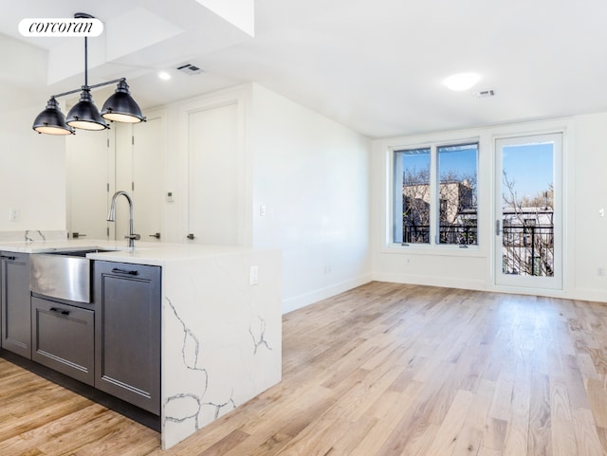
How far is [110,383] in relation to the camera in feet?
6.77

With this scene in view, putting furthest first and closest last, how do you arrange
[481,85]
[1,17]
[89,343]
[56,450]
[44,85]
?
[481,85], [44,85], [1,17], [89,343], [56,450]

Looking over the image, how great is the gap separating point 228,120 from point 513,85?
3152 millimetres

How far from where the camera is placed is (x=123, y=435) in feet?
6.20

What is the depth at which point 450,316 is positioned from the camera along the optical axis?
4.29m

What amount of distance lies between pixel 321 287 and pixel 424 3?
357 cm

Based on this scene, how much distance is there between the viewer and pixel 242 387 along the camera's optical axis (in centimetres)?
221

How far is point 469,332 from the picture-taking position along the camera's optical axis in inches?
145

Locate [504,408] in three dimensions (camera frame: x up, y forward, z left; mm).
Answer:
(-1043, 2174, -1161)

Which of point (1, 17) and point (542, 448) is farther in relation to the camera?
point (1, 17)

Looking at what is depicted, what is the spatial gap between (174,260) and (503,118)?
204 inches

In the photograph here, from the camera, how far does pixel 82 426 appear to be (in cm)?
197

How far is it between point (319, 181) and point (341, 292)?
5.64 feet

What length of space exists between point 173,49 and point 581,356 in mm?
3853

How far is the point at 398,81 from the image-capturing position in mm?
3947

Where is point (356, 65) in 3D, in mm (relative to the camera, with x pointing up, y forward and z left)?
(1543, 3572, -501)

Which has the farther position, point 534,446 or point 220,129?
point 220,129

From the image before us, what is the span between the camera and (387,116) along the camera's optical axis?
5.27 metres

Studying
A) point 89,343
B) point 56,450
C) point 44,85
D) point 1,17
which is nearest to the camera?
point 56,450

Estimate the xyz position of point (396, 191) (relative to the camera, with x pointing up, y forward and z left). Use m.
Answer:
(0.65, 6.80, -1.69)

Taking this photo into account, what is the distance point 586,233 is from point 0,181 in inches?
270

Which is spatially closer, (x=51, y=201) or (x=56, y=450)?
(x=56, y=450)

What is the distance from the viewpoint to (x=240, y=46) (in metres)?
3.20
